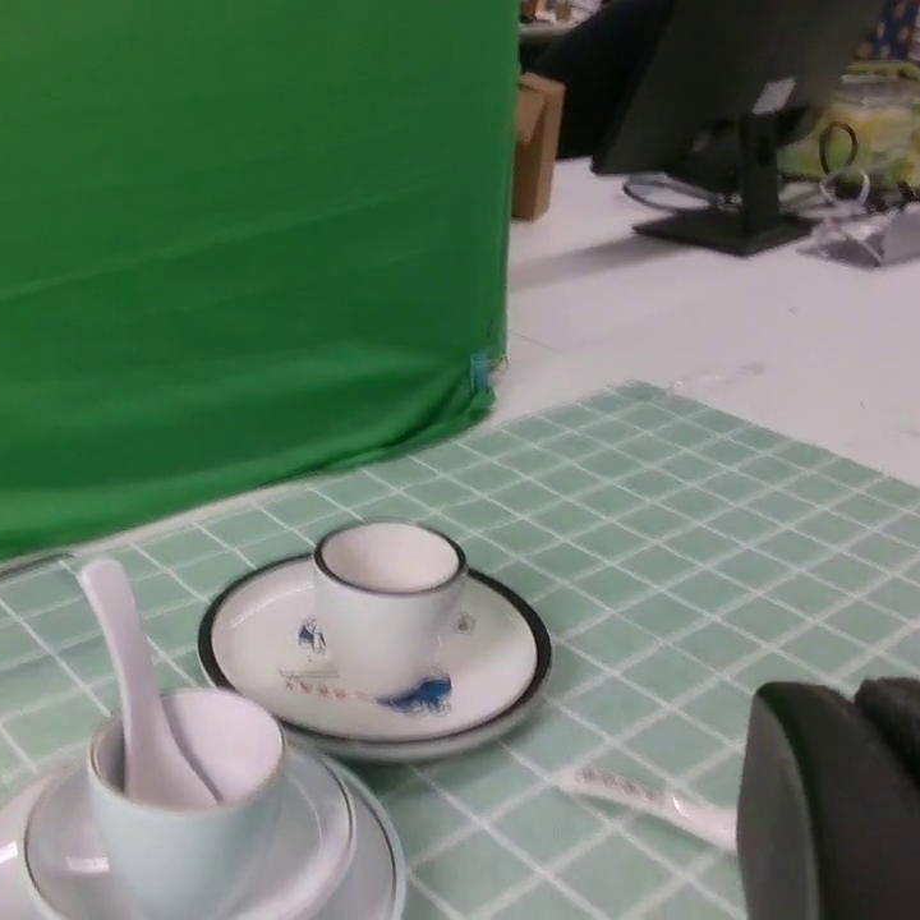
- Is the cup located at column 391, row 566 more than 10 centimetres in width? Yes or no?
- No
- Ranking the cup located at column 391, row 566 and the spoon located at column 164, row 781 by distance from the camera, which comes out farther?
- The cup
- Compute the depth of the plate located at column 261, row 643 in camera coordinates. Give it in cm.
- 64.3 centimetres
